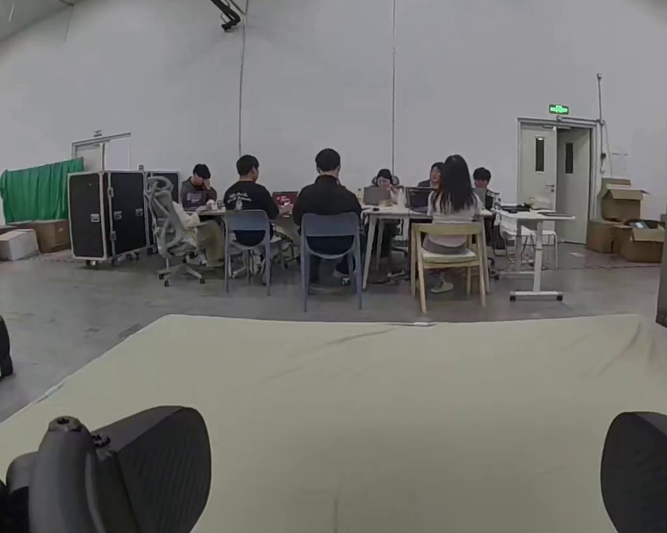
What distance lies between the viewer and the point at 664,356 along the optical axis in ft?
2.68

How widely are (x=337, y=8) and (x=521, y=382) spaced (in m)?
6.40

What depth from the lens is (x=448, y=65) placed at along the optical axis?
17.136ft

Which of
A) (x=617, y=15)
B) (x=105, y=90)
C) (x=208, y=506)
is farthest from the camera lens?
(x=105, y=90)

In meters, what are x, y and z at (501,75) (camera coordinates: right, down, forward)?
(2.622, -3.107, 5.106)

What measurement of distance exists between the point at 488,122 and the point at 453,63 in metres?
1.14

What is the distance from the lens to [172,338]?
4.262ft

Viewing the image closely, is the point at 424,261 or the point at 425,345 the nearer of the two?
the point at 425,345

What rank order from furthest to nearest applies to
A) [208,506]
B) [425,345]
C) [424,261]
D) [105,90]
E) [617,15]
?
[105,90] → [617,15] → [424,261] → [425,345] → [208,506]

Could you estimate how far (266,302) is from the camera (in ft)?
10.92

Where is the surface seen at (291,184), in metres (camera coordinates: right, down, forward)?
(-0.714, -1.322, 6.057)

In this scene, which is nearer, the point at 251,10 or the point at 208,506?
the point at 208,506

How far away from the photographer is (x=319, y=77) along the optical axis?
5610mm

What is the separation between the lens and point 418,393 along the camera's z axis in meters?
0.89

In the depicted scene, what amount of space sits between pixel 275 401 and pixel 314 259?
2.86m

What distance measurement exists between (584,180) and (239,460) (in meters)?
6.82

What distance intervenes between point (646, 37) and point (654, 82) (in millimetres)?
913

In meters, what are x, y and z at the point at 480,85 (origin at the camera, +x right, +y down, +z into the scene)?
(2.267, -2.913, 5.207)

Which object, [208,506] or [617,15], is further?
[617,15]

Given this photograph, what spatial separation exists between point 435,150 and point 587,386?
5.33m

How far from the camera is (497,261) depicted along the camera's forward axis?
14.971 feet

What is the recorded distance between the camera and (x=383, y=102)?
553.0 centimetres

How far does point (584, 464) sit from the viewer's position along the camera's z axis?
53.7 cm
